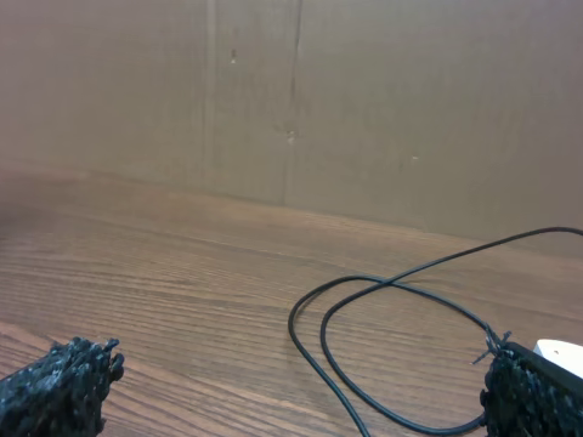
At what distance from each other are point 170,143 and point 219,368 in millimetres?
444

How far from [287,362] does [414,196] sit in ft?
1.16

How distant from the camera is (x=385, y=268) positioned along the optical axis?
505 mm

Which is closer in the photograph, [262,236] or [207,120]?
[262,236]

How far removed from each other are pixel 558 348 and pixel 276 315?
0.27 m

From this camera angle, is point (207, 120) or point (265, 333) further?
point (207, 120)

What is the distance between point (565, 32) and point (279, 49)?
1.216 ft

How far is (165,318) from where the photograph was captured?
39.4cm

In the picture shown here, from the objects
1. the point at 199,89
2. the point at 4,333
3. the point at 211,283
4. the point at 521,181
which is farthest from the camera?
the point at 199,89

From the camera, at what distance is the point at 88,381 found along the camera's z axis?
8.7 centimetres

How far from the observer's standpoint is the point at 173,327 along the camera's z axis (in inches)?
15.10

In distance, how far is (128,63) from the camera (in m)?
0.64

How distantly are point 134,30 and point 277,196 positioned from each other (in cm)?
34.3

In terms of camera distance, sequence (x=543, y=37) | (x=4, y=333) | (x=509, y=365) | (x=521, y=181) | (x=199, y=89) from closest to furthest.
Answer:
(x=509, y=365) → (x=4, y=333) → (x=543, y=37) → (x=521, y=181) → (x=199, y=89)

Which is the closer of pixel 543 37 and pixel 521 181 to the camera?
pixel 543 37

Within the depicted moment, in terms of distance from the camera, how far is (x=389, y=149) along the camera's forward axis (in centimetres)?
58.4

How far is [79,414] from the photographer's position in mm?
84

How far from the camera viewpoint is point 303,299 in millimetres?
433

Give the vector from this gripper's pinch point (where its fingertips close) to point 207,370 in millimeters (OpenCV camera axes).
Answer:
(-74, 95, 243)

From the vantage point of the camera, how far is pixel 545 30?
48.0cm

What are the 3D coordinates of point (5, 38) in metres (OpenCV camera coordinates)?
(-0.490, -0.310, 0.683)

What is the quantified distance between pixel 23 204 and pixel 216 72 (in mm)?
356

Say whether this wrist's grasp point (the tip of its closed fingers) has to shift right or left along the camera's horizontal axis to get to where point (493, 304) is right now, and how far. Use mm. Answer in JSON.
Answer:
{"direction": "right", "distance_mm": 232}

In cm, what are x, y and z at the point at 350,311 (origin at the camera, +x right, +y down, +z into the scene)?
(6.3, 9.9, 42.0)

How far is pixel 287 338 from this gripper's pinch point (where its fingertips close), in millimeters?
295

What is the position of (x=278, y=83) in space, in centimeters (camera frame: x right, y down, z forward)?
(-1.9, -20.3, 59.1)

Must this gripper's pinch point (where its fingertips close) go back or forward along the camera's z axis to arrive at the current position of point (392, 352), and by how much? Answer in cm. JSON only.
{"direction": "forward", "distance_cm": 27.5}
